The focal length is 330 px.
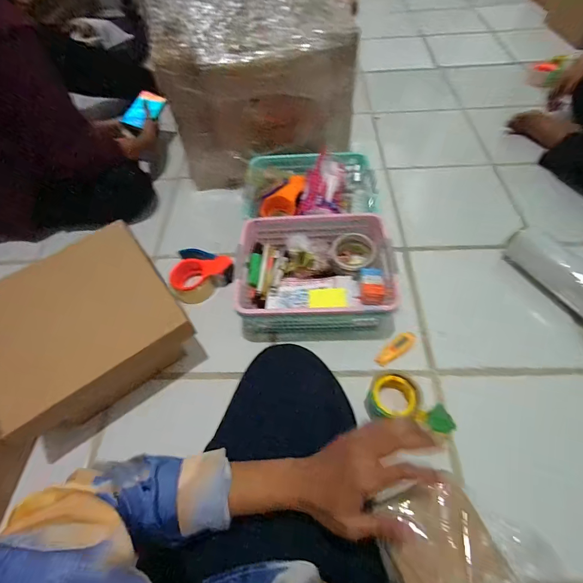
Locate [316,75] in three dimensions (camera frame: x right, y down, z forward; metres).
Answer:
(0.060, -0.510, 0.783)

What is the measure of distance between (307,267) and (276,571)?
1.721 feet

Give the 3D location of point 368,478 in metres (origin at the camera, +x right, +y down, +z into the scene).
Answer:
(0.073, 0.178, 0.316)

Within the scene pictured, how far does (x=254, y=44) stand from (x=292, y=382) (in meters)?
0.712

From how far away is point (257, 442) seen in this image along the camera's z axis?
463 mm

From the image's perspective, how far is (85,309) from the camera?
2.347ft

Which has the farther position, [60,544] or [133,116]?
[133,116]

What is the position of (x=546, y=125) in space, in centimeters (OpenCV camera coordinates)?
(76.4, -49.9, 99.5)

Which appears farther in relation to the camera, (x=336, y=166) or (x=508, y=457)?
(x=336, y=166)

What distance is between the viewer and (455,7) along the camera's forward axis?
174.3 centimetres

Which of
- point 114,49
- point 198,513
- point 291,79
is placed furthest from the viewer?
point 114,49

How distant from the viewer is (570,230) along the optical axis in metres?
0.775

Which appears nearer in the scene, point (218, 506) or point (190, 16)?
point (218, 506)

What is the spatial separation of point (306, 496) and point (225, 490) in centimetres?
8.2

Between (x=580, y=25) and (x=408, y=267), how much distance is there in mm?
1556

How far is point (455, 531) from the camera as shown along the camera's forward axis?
343 mm

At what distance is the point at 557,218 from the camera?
2.636 ft

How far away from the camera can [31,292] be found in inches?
24.49

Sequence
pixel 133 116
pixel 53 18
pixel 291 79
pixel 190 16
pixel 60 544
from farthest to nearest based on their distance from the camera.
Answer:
pixel 53 18, pixel 133 116, pixel 291 79, pixel 190 16, pixel 60 544

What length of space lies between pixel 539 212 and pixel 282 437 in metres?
0.825

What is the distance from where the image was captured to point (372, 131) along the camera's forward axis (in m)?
1.097

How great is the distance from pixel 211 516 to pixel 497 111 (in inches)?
54.91

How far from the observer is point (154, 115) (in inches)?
38.37
